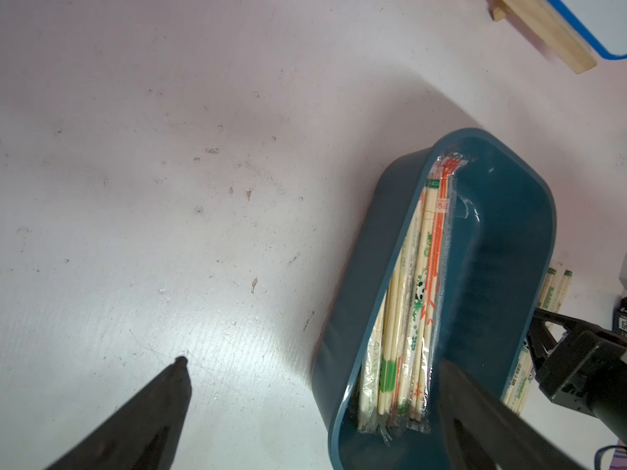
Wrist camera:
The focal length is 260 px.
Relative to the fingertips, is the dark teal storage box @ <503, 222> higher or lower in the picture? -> higher
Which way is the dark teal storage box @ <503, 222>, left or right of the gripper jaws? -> right
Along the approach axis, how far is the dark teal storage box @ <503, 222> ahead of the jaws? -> roughly 170 mm
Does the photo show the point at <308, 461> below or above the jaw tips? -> below
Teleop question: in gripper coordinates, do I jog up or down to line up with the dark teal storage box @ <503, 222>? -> down
